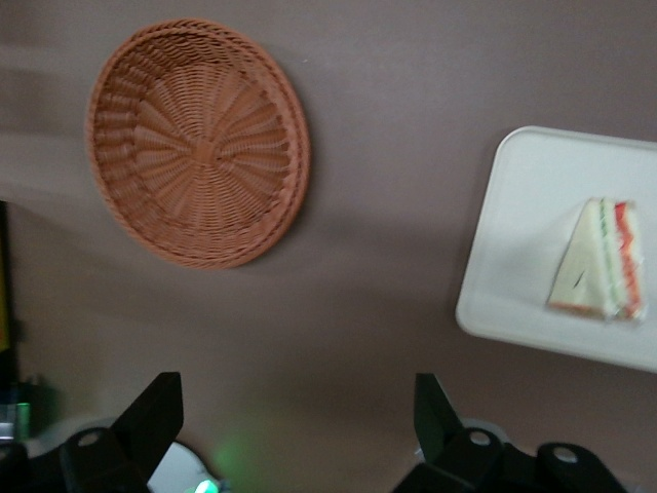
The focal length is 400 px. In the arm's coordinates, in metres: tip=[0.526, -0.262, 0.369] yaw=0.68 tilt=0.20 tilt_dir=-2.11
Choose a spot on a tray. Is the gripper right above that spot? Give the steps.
Tray: at (524, 236)
Going straight down, the gripper lands at: (373, 226)
Error right in the image ≈ 0.184 m
Error up in the image ≈ -0.009 m
Image right, in the arm's axes = (cos(yaw), sin(yaw)) = (cos(0.68), sin(0.68)) = (0.778, 0.629)
Image up, in the arm's axes = (-sin(yaw), cos(yaw)) = (-0.629, 0.778)
Move = error right × image right + error up × image up = 0.184 × (0.778, 0.629) + (-0.009) × (-0.629, 0.778) = (0.149, 0.109) m
New position = tip + move = (0.526, -0.262) + (0.149, 0.109) = (0.675, -0.153) m
Distance to move = √(0.149² + 0.109²) = 0.185 m
Lined up (within 0.02 m)? 0.185 ≥ 0.02, so no
